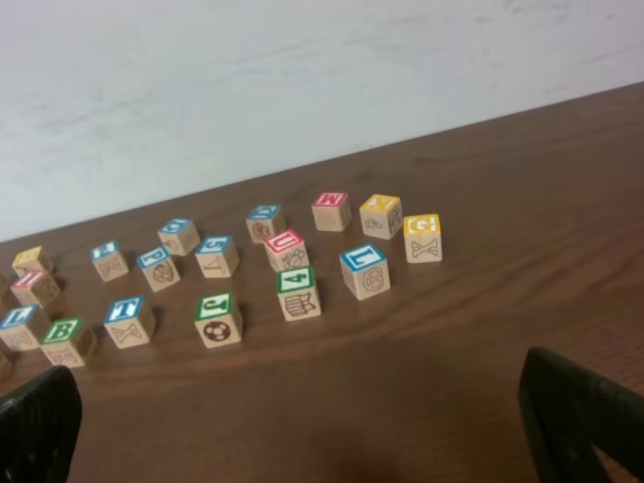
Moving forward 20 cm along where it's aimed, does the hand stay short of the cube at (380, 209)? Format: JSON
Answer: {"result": true}
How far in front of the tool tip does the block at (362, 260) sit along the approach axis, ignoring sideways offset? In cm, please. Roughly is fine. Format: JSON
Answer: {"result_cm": 24}
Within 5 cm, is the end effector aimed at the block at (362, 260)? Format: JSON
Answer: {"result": false}
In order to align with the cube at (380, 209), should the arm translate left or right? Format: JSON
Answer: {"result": "right"}
